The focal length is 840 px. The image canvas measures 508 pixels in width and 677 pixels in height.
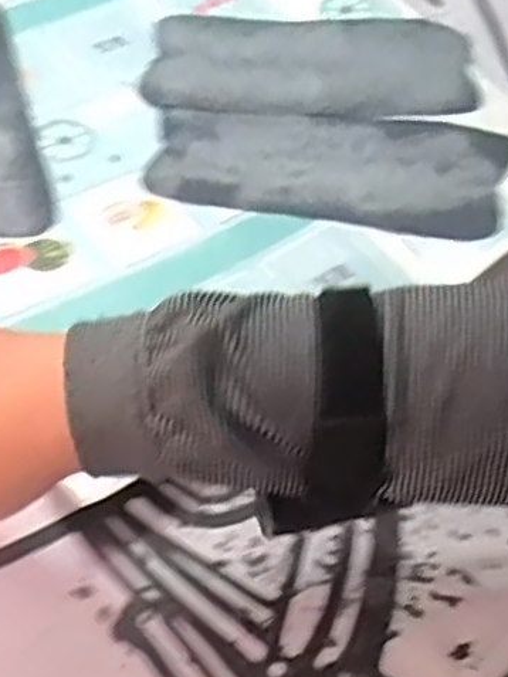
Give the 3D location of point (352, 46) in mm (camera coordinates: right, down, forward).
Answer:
(73, -212, 628)

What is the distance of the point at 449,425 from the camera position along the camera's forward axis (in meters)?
0.298

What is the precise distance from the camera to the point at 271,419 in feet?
0.990

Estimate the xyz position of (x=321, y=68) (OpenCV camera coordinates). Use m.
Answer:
(0.050, -0.192, 0.619)

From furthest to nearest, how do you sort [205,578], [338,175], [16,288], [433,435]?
[338,175]
[16,288]
[205,578]
[433,435]

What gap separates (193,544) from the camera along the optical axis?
1.369ft

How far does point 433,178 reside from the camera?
55.0 cm

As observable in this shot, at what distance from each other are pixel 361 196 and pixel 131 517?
26.0 centimetres

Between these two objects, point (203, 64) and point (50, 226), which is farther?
point (203, 64)

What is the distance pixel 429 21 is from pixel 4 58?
30.7cm

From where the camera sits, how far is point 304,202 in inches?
21.46

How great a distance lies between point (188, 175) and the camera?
563 millimetres

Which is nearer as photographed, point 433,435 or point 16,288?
point 433,435

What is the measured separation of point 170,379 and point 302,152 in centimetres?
30.4

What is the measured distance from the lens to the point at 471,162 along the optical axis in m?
0.552

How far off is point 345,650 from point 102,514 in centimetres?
14.0

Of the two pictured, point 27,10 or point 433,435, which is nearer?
point 433,435

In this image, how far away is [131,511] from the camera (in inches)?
16.76

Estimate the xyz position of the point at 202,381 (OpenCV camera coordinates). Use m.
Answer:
(-0.018, 0.016, 0.303)

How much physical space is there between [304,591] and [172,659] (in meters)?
0.071

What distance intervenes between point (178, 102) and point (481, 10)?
25.4 cm

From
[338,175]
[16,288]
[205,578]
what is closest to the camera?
[205,578]

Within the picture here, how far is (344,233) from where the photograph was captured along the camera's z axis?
1.722 feet
